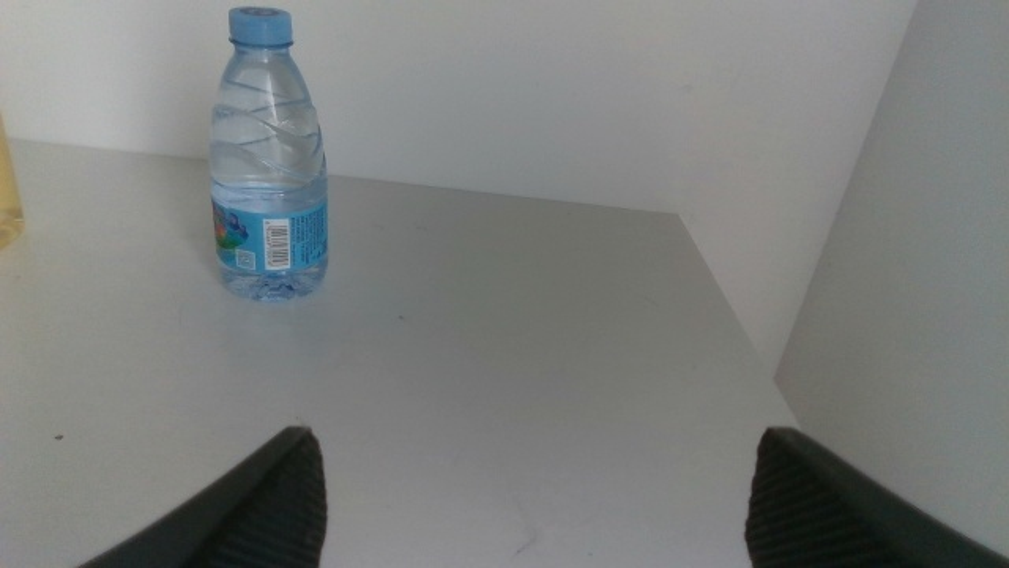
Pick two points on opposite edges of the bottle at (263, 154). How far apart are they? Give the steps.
True span ≈ 6.3 cm
Opposite edges: (210, 154), (323, 154)
Span in the image = 323 − 210 = 113 px
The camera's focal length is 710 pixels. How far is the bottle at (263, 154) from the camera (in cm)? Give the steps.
Depth = focal length × true span ÷ span in the image = 710 × 6.3 ÷ 113 = 39.6 cm
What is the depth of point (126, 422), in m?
0.335
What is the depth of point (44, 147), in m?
0.632
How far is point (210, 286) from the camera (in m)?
0.454
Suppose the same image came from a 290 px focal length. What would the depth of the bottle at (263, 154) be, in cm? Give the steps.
Depth = focal length × true span ÷ span in the image = 290 × 6.3 ÷ 113 = 16.2 cm
